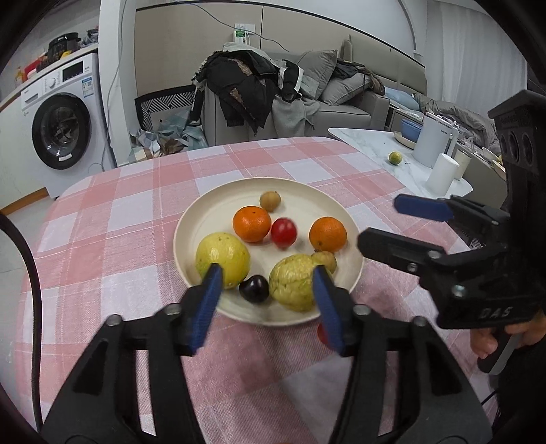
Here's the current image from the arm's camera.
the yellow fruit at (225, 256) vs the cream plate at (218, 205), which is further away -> the cream plate
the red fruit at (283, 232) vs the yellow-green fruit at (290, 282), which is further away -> the red fruit
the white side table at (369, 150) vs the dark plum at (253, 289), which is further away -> the white side table
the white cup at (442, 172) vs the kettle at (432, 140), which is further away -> the kettle
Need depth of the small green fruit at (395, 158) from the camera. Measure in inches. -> 24.2 inches
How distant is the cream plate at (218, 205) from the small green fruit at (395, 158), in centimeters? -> 64.5 centimeters
